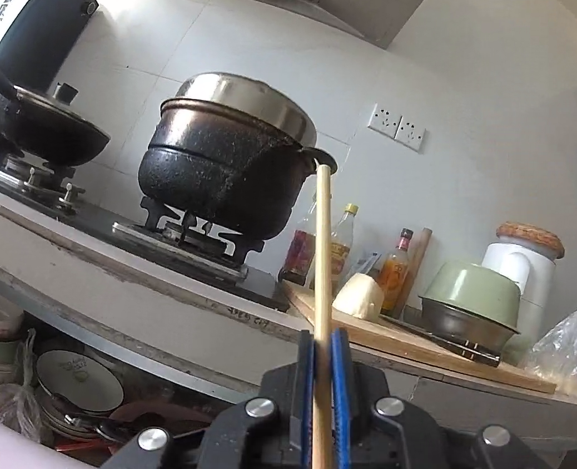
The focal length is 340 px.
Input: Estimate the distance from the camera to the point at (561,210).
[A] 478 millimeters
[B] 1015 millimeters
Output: [B] 1015 millimeters
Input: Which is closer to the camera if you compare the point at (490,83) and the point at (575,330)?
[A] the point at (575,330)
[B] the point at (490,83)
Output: [A] the point at (575,330)
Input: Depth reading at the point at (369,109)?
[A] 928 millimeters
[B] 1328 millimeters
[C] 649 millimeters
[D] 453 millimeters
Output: [A] 928 millimeters
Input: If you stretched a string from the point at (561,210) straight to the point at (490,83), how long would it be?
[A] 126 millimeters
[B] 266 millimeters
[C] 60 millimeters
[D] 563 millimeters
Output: [D] 563 millimeters
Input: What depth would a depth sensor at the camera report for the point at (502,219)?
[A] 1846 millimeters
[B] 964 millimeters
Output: [B] 964 millimeters
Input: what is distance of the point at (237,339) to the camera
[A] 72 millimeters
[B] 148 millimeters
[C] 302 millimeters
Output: [C] 302 millimeters
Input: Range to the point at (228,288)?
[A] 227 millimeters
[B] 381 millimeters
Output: [B] 381 millimeters
